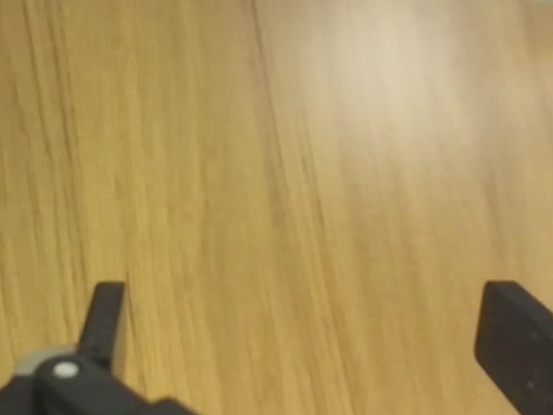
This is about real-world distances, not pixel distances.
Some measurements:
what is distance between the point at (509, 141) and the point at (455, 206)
~2.4 inches.

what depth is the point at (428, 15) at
~14.9 inches.

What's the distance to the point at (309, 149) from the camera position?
~12.8 inches.

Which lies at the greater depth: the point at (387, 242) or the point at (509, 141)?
The point at (509, 141).

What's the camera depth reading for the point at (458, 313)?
~14.1 inches.

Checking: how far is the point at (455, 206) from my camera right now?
~14.7 inches.

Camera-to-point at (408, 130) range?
~14.3 inches.

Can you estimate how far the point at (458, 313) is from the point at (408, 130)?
~3.9 inches.

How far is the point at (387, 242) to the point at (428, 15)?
~5.2 inches.

